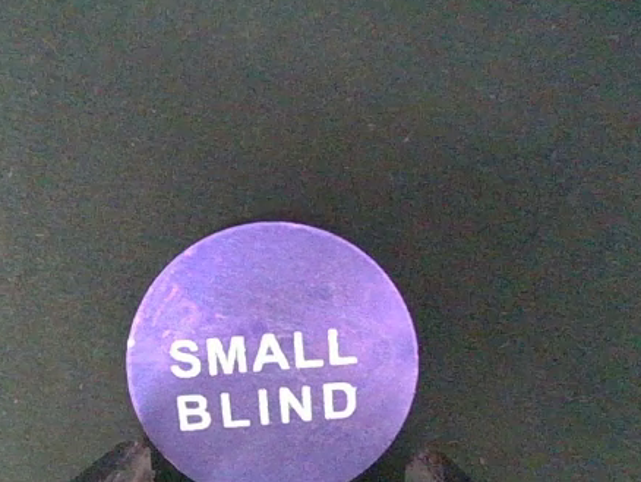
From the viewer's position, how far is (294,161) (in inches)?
3.64

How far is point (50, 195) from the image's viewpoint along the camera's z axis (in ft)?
0.293

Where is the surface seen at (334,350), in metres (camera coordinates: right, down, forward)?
(0.002, 0.018, 0.091)

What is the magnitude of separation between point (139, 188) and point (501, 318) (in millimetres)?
63

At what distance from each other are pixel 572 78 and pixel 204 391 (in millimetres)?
77

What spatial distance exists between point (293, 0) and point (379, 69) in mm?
17

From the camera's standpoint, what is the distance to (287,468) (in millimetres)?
93

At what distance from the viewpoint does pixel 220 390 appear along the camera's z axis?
91 mm

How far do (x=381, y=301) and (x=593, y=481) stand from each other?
52 mm

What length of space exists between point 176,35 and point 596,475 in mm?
103

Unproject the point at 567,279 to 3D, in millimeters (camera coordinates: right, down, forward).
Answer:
(41, 6, 98)

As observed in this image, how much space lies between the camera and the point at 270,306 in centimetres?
9.0

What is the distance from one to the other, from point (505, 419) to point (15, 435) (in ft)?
0.277

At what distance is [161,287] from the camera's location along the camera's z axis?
90 millimetres

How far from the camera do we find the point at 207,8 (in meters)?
0.089

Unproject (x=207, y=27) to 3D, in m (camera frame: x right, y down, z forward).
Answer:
(-0.018, -0.033, 0.089)

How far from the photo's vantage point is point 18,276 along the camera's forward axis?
0.296ft

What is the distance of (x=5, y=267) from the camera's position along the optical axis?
9.0cm
